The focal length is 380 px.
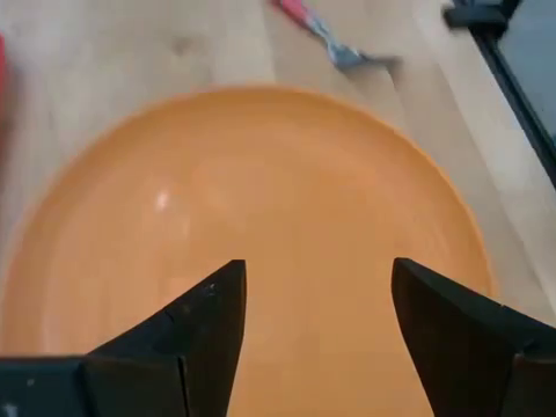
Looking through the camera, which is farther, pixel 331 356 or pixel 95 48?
pixel 95 48

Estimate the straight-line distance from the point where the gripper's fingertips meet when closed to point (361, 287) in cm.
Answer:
12.2

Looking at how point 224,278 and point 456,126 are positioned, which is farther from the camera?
point 456,126

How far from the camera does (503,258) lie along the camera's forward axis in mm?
236

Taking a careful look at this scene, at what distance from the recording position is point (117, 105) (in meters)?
0.27

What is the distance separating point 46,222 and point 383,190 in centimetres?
20.2

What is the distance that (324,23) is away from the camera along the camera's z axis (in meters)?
0.32

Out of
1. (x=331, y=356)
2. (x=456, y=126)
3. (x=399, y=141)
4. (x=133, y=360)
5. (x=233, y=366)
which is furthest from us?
(x=456, y=126)

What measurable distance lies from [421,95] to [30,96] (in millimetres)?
291

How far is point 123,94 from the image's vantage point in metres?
0.28

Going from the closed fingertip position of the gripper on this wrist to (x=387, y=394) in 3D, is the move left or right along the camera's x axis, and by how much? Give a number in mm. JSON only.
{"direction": "right", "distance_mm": 46}

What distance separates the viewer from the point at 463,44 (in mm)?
325

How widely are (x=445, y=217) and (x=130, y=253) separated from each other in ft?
0.61

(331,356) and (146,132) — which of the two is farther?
(146,132)

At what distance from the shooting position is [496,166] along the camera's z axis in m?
0.27

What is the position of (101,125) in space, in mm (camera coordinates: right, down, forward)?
(-123, -58, 263)

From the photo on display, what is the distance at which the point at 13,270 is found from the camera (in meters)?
0.19

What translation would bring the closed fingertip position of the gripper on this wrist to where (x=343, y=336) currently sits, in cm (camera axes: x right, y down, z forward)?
(2.4, 5.2, 10.0)

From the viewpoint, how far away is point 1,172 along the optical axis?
9.55 inches

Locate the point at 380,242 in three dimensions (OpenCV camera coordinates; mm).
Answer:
(65, 22, 236)

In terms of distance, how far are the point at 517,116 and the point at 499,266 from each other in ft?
0.44

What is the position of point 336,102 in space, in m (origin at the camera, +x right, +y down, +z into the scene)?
(0.039, -0.069, 0.246)

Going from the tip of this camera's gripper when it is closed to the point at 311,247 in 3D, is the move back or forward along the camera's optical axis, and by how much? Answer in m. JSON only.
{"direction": "forward", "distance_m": 0.122}

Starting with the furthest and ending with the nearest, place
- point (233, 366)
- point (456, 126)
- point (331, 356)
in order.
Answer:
point (456, 126) > point (331, 356) > point (233, 366)

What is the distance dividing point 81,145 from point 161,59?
0.305 feet

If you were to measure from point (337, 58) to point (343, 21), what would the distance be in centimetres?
4.9

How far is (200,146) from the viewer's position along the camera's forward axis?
10.16 inches
